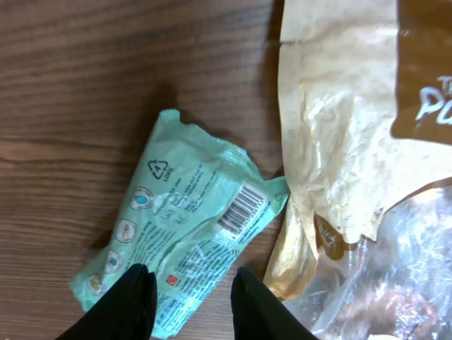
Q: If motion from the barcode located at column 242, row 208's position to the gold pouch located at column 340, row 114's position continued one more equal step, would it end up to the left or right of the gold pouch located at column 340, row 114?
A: right
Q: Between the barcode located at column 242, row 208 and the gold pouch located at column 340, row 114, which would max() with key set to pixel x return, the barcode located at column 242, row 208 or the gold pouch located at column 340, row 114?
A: the gold pouch
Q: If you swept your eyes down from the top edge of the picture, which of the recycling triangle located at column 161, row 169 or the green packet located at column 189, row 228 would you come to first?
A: the recycling triangle
